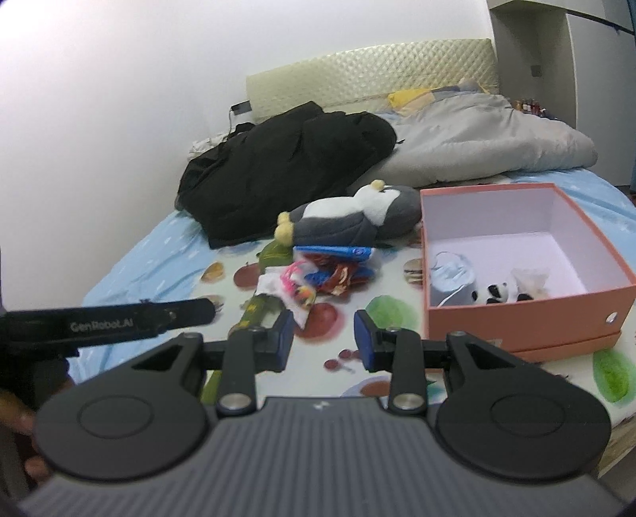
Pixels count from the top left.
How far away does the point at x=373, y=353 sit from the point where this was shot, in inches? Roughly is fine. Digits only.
4
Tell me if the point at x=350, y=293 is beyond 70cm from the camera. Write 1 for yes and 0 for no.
0
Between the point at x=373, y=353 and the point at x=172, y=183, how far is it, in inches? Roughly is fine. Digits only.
79
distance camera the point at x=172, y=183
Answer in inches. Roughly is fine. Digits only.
69
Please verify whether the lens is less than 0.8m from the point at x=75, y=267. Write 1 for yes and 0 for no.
0
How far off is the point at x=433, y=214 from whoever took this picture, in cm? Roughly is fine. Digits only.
58
